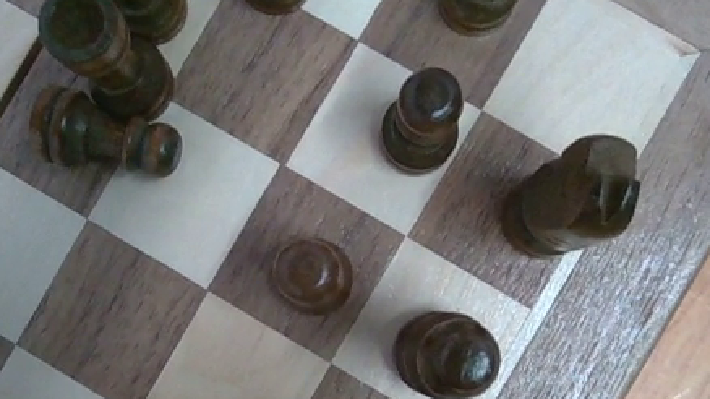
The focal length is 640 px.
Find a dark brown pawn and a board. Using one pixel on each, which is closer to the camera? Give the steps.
Dark brown pawn: at (83, 30), depth ≈ 10.3 cm
Board: at (59, 354), depth ≈ 13.3 cm
Comparison: 10.3 < 13.3
Answer: dark brown pawn
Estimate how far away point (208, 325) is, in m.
0.133
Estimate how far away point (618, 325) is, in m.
0.130
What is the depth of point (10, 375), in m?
0.134
